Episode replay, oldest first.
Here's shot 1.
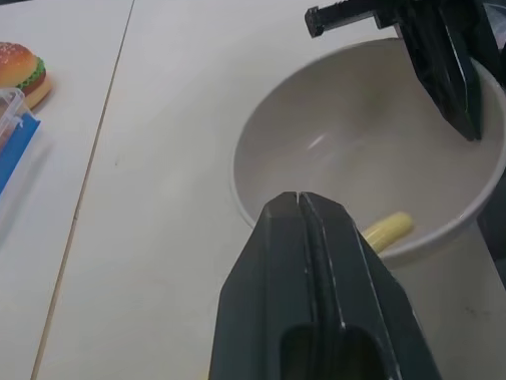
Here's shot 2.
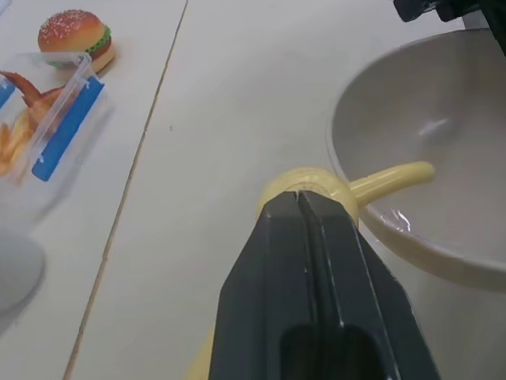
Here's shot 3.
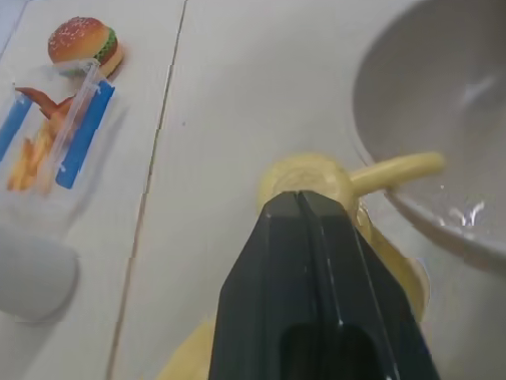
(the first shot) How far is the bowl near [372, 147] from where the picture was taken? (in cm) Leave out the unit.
23
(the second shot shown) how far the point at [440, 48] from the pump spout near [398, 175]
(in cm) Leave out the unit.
10
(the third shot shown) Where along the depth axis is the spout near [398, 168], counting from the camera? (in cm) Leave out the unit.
11
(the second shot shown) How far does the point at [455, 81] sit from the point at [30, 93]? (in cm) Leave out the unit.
47
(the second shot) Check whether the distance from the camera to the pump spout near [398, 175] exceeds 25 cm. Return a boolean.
False
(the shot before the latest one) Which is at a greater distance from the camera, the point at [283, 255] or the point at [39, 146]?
point at [39, 146]
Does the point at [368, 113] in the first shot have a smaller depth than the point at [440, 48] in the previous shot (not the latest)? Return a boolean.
False
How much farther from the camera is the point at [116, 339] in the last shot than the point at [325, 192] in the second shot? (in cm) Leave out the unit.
25
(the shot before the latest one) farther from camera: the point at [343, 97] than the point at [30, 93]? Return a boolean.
False
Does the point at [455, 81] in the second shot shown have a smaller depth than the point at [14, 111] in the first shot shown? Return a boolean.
True
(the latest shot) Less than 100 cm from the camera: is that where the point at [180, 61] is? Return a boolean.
True
